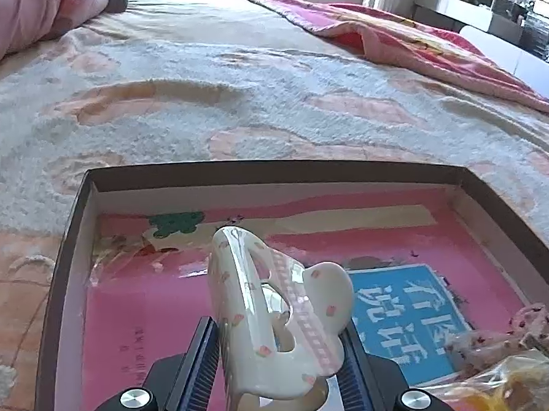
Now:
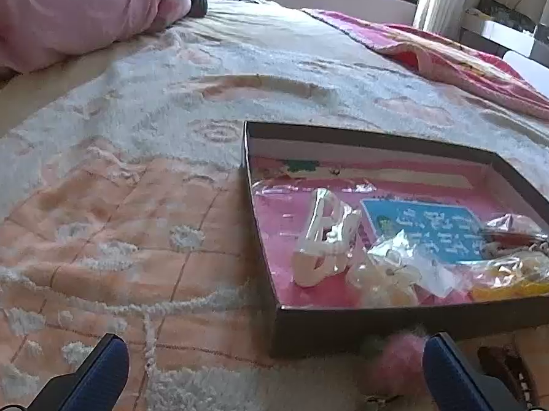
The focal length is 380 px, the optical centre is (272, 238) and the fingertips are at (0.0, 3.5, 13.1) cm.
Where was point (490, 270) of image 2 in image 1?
[462, 401]
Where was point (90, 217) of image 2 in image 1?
out of view
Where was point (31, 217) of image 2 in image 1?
out of view
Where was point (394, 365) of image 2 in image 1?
out of view
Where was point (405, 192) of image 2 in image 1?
[332, 249]
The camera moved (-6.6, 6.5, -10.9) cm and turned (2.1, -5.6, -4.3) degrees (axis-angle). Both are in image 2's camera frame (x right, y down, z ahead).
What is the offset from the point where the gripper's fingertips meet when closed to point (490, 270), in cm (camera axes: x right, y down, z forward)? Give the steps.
Same point in image 1: (462, 401)
Lens distortion: too large to triangulate
Estimated depth: about 24.4 cm
Right of the camera: about 15.9 cm
Down from the camera: about 2.4 cm
Offset = (right, down, depth) - fingertips = (15.9, 2.4, 24.4) - (0.0, 3.5, 13.1) = (15.9, -1.1, 11.3) cm
Is that point where the fingertips would close? no
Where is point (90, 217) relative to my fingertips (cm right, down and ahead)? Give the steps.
Same point in image 1: out of view, so can't triangulate
Estimated depth: about 25.8 cm
Right of the camera: about -13.5 cm
Down from the camera: about -1.5 cm
Offset = (right, down, depth) - fingertips = (-13.5, -1.5, 25.8) - (0.0, 3.5, 13.1) = (-13.5, -5.0, 12.7) cm
Is that point where the fingertips would close? no
